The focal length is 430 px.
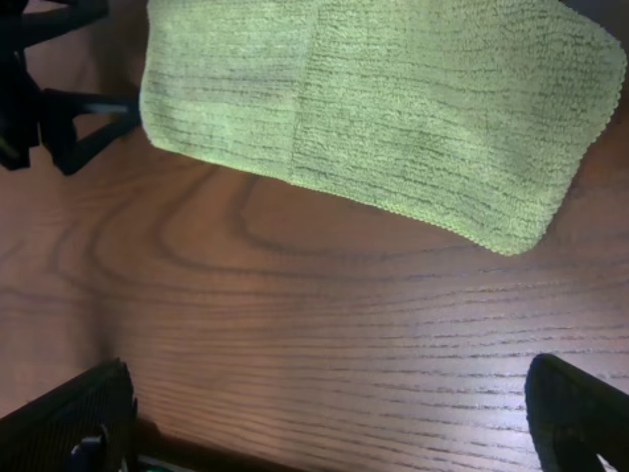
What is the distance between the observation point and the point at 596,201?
0.156m

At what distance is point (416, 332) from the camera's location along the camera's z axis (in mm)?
206

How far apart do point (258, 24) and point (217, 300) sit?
17.7cm

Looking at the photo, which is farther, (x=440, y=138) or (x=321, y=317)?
(x=321, y=317)

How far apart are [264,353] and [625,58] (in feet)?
0.763

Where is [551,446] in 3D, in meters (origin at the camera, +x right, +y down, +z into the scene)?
(0.046, 0.040, 0.081)

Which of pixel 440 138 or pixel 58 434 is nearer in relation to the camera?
pixel 58 434

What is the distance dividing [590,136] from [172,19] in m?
0.269

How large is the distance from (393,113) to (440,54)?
0.107ft

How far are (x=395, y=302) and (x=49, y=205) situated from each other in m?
0.399

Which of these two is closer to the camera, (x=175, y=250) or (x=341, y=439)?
(x=341, y=439)

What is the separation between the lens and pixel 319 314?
24.2cm

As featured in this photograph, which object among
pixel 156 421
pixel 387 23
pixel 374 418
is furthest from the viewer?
pixel 156 421

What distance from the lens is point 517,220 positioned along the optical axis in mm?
174

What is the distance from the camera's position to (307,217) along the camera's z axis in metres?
0.241

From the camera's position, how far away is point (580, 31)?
0.504 feet

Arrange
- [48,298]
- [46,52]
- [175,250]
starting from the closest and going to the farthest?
[175,250] → [46,52] → [48,298]

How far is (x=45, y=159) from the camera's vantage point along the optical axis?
0.443m

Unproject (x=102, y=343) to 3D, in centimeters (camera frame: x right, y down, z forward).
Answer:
(-20.0, 10.1, 40.6)

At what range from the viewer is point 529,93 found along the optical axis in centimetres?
16.6

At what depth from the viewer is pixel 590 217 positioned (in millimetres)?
158

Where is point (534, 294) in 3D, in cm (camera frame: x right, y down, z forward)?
(8.9, 2.4, 17.2)

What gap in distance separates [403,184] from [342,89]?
6.0cm
